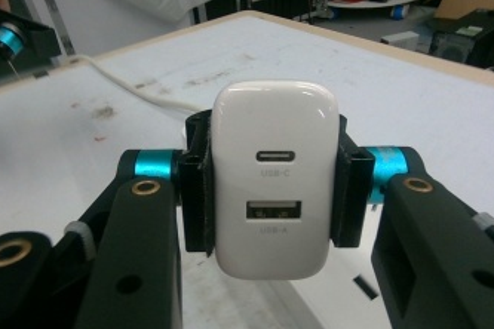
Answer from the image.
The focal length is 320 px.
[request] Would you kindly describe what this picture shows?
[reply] A black gripper with teal accents is holding a white charger with USB-C and USB-A ports above a marked white table.
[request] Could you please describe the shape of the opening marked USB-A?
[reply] The opening marked USB-A is rectangular.
[request] What's the white USB charger near <273, 177>'s width? Answer in a sentence.
[reply] A grasp on the white USB charger near <273, 177> requires a jaw opening of about 33 mm.
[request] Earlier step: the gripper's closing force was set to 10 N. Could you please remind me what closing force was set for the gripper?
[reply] The gripper's closing force was set to 10 N.
[request] Length of the white USB charger near <273, 177>? Answer in a sentence.
[reply] Physically, the white USB charger near <273, 177> is about 59 mm in length.
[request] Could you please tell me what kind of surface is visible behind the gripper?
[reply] It is a white tabletop with some stains and marks on it.
